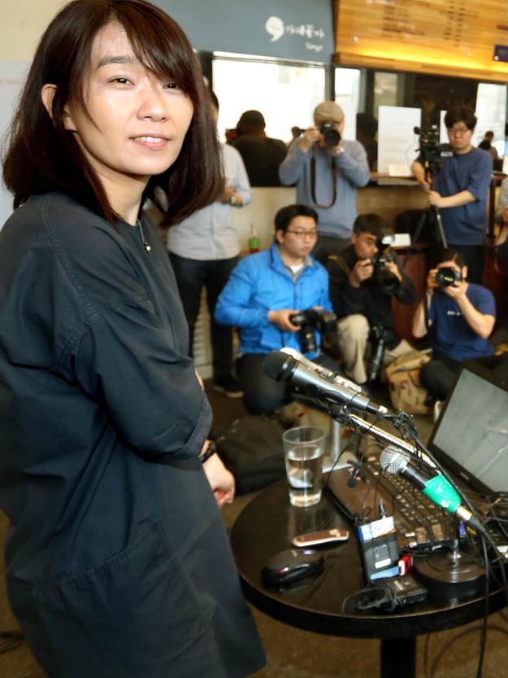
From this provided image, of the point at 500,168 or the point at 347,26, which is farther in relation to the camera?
the point at 500,168

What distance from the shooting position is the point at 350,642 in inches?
67.6

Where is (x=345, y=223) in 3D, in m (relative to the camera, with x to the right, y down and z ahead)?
(0.51, -0.65, 3.48)

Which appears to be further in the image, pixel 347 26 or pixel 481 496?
pixel 347 26

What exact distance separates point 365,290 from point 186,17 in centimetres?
185

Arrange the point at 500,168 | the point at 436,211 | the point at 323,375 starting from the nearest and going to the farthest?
the point at 323,375, the point at 436,211, the point at 500,168

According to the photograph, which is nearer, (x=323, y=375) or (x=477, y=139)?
(x=323, y=375)

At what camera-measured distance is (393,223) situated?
427 cm

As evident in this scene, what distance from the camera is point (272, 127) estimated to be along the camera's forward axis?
3.81m

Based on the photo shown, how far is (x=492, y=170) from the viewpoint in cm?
422

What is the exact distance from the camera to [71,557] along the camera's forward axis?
30.2 inches

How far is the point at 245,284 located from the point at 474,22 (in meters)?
3.05

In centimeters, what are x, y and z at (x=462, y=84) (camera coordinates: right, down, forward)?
(151, -185, 446)

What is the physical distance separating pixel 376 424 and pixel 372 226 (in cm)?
217

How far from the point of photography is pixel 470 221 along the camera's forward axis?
382 cm

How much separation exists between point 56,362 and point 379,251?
2.47 metres

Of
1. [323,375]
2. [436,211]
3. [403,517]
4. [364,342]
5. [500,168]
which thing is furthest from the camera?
[500,168]

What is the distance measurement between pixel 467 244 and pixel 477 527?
10.7 feet

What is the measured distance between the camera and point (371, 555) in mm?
1038

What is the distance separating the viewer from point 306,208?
8.84 ft

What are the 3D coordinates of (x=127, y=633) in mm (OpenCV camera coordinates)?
(-158, 366, 799)

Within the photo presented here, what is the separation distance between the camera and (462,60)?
14.5 feet

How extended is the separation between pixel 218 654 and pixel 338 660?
34.5 inches
